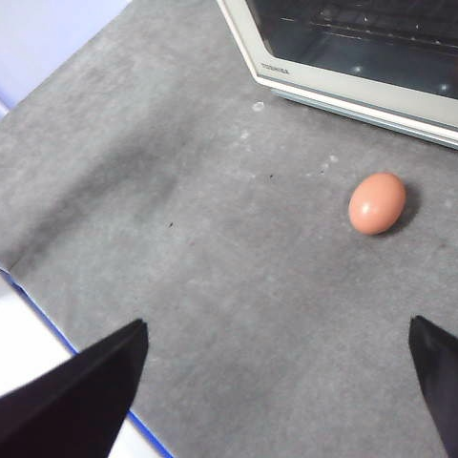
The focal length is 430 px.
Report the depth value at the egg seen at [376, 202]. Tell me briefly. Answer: From the viewpoint of this photo, the egg seen at [376, 202] is 35.6 cm away.
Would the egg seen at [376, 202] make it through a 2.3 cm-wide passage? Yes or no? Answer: no
